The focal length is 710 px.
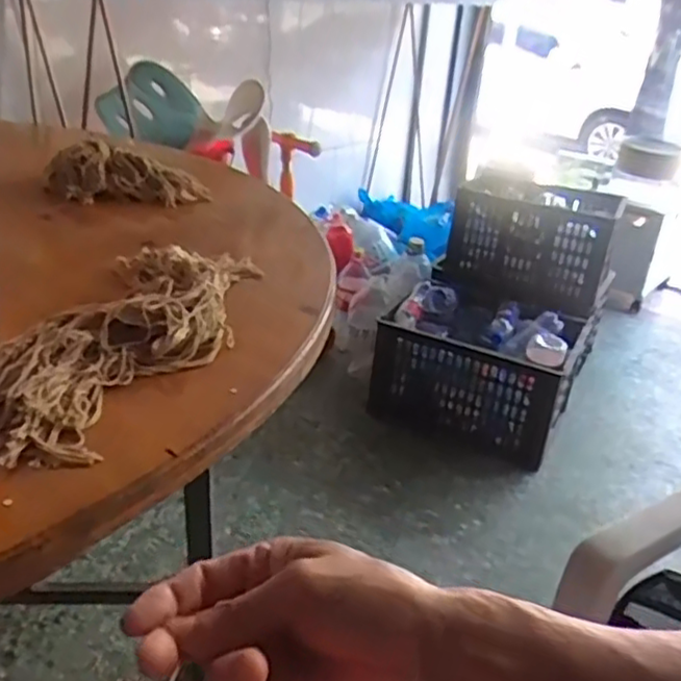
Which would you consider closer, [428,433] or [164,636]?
[164,636]

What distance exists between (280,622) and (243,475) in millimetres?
1327

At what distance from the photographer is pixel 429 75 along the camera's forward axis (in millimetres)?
2463

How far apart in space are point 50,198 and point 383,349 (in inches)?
39.78

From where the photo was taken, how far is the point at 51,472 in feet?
1.58

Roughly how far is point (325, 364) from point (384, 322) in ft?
0.89

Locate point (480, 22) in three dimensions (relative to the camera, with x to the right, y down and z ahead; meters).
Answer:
(0.430, -0.976, 2.169)

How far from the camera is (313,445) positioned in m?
1.77

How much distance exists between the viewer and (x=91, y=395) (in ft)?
1.81

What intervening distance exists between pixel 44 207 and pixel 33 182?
74 mm

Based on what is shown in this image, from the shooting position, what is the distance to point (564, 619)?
1.148 feet

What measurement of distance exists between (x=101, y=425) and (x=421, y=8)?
1962 millimetres

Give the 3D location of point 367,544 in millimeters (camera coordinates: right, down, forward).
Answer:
(57, 433, 1505)

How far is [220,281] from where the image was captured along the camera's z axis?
721mm

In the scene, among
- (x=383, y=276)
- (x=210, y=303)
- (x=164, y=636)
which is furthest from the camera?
(x=383, y=276)

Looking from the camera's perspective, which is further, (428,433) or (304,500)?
(428,433)

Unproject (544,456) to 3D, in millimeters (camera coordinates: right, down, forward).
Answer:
(521, 297, 1809)

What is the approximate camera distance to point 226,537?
58.50 inches

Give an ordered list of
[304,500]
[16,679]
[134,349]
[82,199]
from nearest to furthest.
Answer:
[134,349], [82,199], [16,679], [304,500]

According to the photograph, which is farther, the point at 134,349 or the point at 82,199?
the point at 82,199

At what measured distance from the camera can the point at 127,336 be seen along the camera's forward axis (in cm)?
61.3

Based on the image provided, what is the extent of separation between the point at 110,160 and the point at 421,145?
1.93m

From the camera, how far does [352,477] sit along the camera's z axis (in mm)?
1680
